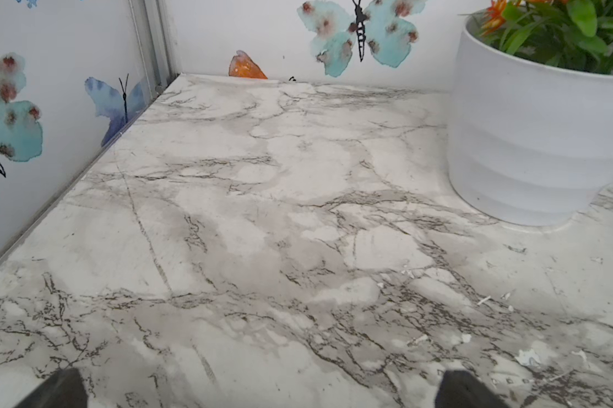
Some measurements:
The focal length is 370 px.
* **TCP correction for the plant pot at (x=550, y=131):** Right by 0.170 metres, up by 0.013 metres.
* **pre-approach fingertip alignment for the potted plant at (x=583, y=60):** Right by 0.176 metres, up by 0.050 metres.
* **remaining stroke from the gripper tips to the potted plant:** 0.142 metres.
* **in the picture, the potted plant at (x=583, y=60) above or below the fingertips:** Above.
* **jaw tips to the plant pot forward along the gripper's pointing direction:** 0.140 metres.
